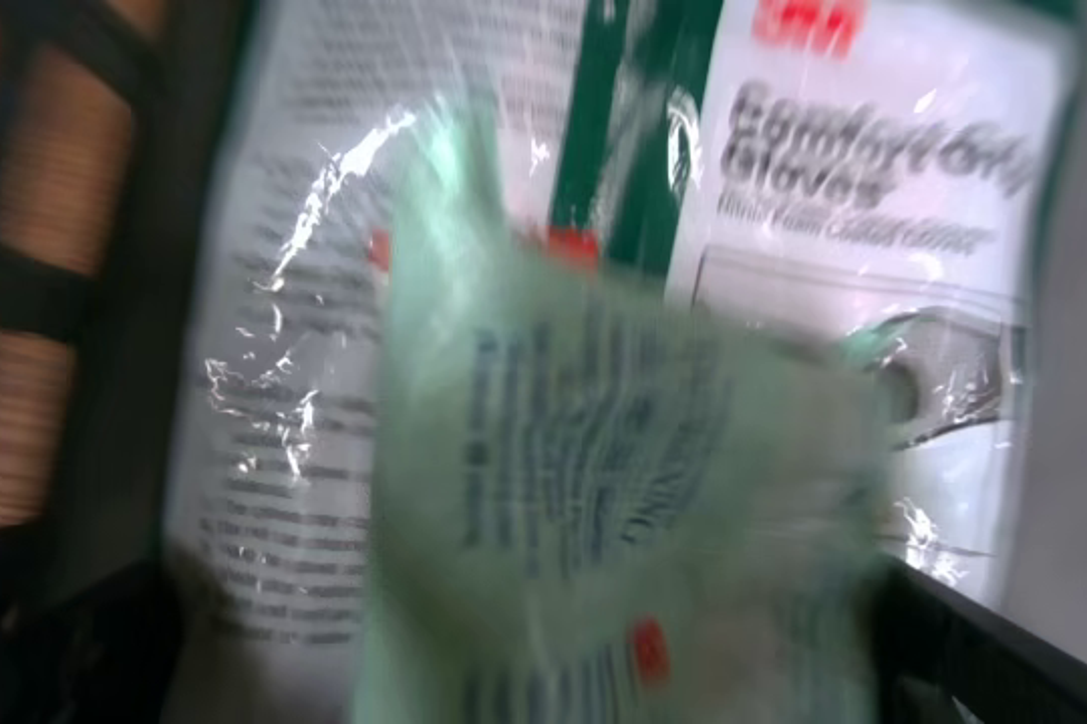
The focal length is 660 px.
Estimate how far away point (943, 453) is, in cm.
9.4
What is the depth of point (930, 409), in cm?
9.4
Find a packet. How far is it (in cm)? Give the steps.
Location: (631, 459)
Edges: (381, 412), (880, 432)
Size in the image = √((880 − 381)² + (432 − 412)²) = 499 px
Real size ≈ 6.8 cm
Depth = focal length × real size ÷ size in the image = 660 × 6.8 ÷ 499 = 9.0 cm
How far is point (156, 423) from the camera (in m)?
0.10
